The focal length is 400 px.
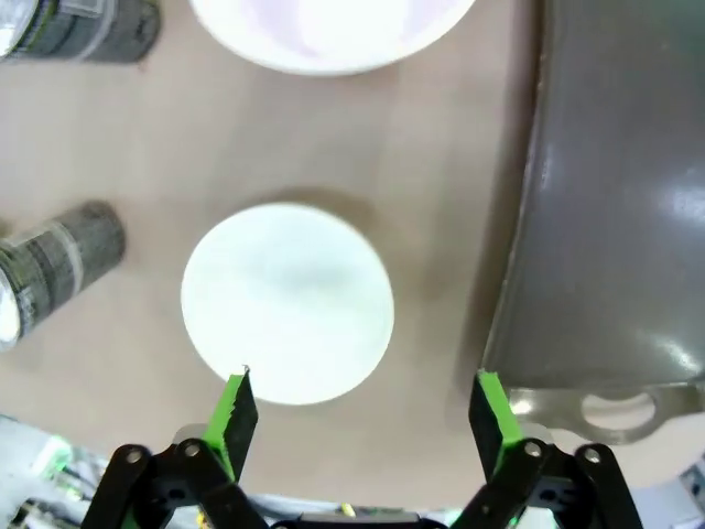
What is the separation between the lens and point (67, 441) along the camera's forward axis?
12.86 inches

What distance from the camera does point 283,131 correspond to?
0.216m

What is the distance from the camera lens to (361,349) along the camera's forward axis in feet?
0.684

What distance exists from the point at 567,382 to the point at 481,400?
192mm

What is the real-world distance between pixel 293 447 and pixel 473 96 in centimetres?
28.4

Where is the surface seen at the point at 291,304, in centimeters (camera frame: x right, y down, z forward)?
(-3.4, 1.6, 20.4)

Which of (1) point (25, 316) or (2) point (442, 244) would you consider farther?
(2) point (442, 244)

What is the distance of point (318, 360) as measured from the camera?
0.697ft

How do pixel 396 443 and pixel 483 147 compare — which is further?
pixel 396 443

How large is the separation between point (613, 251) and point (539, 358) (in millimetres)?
91

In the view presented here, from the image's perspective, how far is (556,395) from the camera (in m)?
0.268

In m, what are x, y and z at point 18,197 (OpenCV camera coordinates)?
(-0.272, -0.060, 0.233)

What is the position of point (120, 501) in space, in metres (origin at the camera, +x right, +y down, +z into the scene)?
(-0.053, 0.051, 0.068)

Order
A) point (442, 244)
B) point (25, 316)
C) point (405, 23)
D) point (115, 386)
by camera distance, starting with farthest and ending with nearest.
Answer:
1. point (115, 386)
2. point (442, 244)
3. point (405, 23)
4. point (25, 316)

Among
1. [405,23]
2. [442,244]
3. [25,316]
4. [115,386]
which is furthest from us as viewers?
[115,386]

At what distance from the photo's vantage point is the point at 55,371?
29.2cm

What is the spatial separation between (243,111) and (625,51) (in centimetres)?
23.7

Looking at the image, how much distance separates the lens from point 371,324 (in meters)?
0.204

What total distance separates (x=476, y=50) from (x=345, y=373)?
194 millimetres

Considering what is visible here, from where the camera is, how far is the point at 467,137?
0.212 metres

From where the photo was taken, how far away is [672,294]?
237 mm

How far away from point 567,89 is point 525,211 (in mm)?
79

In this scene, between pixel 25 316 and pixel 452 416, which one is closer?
pixel 25 316
